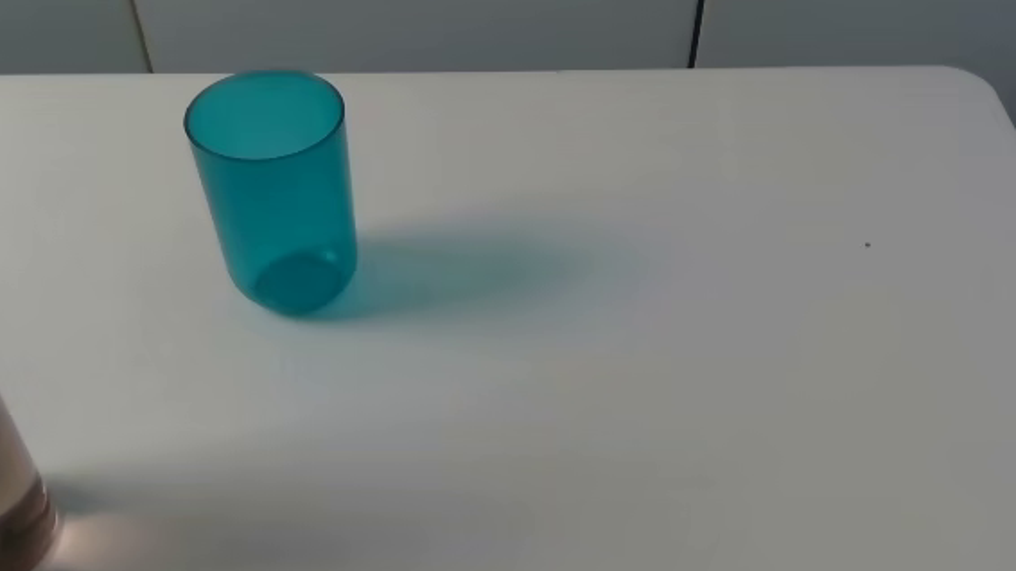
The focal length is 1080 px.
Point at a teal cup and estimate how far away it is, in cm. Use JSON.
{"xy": [275, 191], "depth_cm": 47.3}
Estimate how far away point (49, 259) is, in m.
0.553
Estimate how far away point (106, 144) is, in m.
0.616
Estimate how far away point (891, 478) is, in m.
0.449
